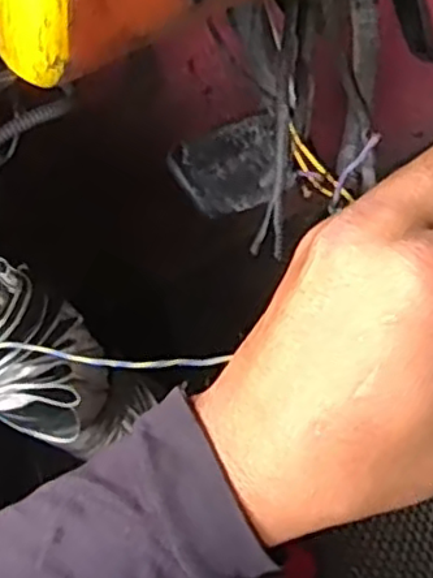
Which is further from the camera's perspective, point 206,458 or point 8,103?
point 8,103

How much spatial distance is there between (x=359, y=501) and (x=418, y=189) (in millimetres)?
90

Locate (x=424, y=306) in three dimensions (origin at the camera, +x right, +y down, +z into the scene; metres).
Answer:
(0.053, 0.004, 0.204)

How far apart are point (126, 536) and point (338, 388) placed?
7.9 cm

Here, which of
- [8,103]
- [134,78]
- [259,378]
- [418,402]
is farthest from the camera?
[134,78]

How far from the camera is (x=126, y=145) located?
716 millimetres

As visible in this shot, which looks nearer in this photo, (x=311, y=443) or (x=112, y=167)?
(x=311, y=443)

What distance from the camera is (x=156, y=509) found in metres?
0.232

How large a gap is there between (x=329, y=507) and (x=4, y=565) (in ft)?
0.351

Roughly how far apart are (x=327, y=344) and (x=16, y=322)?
0.197 metres

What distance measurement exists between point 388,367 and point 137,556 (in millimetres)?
94

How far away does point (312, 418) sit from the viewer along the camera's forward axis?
0.715 feet

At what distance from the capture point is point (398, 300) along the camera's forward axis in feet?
0.673

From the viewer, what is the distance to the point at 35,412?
0.393m

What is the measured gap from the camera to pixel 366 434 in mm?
215

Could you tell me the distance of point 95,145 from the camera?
27.89 inches

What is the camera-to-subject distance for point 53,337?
391mm

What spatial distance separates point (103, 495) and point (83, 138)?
50.8cm

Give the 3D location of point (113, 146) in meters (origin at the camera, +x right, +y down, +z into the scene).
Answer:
(-0.096, -0.133, 0.713)

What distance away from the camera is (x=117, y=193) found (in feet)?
2.395

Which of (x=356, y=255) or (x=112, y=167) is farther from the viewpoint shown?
(x=112, y=167)

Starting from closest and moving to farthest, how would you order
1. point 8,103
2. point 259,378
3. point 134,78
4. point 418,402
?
point 418,402, point 259,378, point 8,103, point 134,78

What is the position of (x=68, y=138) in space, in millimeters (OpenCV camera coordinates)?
(-136, -137, 695)
